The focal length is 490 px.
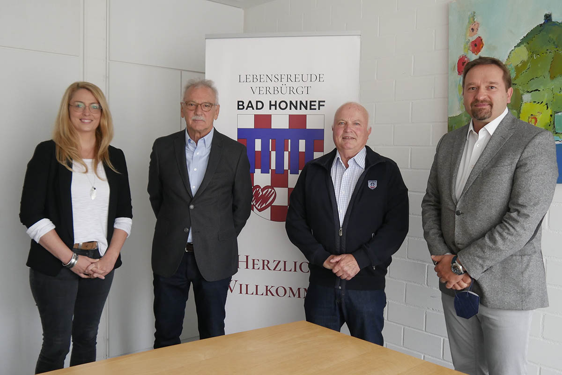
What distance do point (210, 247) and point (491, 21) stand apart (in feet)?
6.13

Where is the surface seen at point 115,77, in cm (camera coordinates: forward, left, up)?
(346, 116, 77)

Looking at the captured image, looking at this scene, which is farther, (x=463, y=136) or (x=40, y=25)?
(x=40, y=25)

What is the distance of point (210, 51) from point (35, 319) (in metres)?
2.02

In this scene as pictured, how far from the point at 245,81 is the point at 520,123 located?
1.59m

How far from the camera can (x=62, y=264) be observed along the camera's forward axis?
225cm

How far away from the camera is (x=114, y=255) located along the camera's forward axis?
2.38 m

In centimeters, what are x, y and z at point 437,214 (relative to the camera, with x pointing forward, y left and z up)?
(223, -71, -12)

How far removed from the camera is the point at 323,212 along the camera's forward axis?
2.41 m

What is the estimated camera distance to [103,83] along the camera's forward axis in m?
3.41

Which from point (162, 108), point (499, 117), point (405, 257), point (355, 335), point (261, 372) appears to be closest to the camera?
point (261, 372)

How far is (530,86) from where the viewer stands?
7.77 ft

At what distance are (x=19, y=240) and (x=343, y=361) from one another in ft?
8.01

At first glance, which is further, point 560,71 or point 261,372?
point 560,71

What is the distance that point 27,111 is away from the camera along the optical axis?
306cm

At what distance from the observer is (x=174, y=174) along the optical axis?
2.55m

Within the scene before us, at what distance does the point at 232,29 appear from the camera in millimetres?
4117

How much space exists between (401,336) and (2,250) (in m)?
2.53

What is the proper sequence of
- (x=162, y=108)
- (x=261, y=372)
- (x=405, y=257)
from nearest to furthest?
(x=261, y=372), (x=405, y=257), (x=162, y=108)

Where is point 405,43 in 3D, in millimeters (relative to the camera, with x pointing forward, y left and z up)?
(3061, -776, 896)

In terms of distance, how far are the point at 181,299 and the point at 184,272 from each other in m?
0.17

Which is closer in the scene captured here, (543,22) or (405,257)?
(543,22)

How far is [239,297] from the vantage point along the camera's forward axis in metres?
3.00
